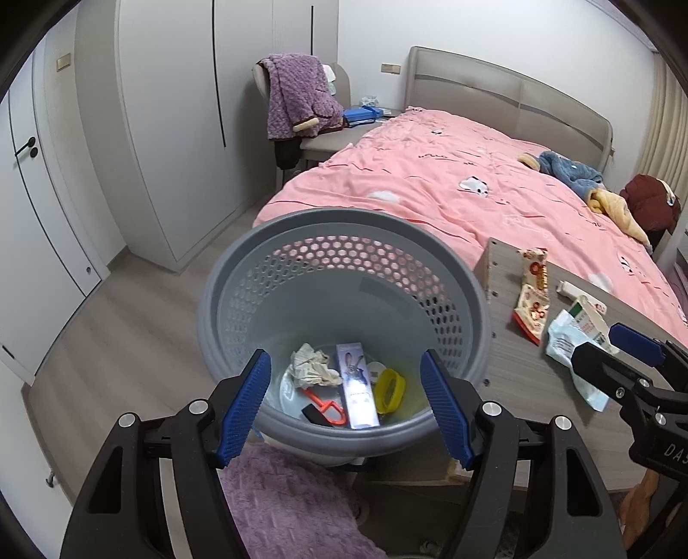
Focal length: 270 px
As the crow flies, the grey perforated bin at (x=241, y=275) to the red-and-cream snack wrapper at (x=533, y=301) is 0.323 m.
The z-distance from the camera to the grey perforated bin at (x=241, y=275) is 0.264 m.
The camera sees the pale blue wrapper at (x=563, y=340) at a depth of 0.197 m.
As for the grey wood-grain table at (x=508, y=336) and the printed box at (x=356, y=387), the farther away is the printed box.
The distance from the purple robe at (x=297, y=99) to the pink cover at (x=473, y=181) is 0.852 m.
